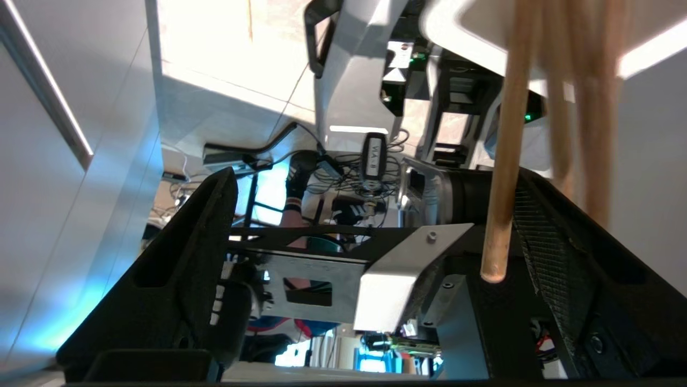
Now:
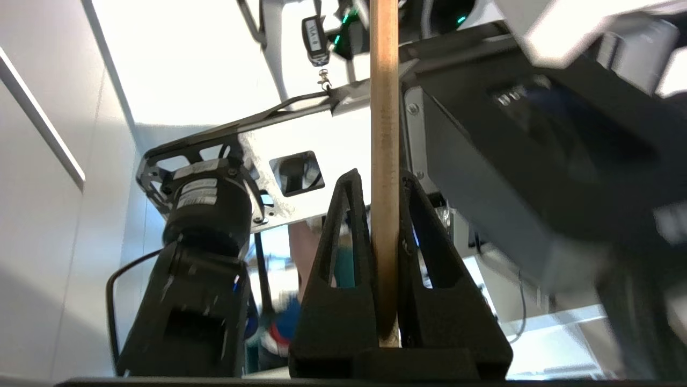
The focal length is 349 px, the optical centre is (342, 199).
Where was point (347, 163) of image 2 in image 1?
[364, 302]
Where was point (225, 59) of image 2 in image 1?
[274, 48]
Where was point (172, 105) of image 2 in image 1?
[205, 71]
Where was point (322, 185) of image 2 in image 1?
[328, 305]
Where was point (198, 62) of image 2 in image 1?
[245, 42]
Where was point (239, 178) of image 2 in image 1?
[249, 286]
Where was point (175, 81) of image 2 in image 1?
[215, 52]
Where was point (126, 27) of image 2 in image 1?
out of view
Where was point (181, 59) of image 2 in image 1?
[228, 34]
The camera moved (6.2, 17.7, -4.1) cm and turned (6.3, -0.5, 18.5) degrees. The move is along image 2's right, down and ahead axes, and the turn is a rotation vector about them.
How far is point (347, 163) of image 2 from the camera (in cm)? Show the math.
In image 1: (364, 302)
Lens distortion: small
Corrected for the turn = (364, 302) rotated by (-6.3, 0.5, -18.5) degrees = (407, 331)
Disparity in y = 331 - 163 = 168 px
Pixels from centre = 331 - 199 = 132 px
Depth = (focal length · move down - pixels from centre · move ahead) / disparity = (349 · 17.7 - 132 · (-4.1)) / 168 = (6177.3 - (-541.2)) / 168 = 6718.5 / 168 = 40.0 cm
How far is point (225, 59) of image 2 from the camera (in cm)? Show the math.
In image 1: (274, 48)
Lens distortion: small
Corrected for the turn = (274, 48) rotated by (-6.3, 0.5, -18.5) degrees = (243, 119)
Disparity in y = 119 - 59 = 60 px
Pixels from centre = 119 - 199 = -80 px
Depth = (focal length · move down - pixels from centre · move ahead) / disparity = (349 · 17.7 - (-80) · (-4.1)) / 60 = (6177.3 - 328) / 60 = 5849.3 / 60 = 97.5 cm
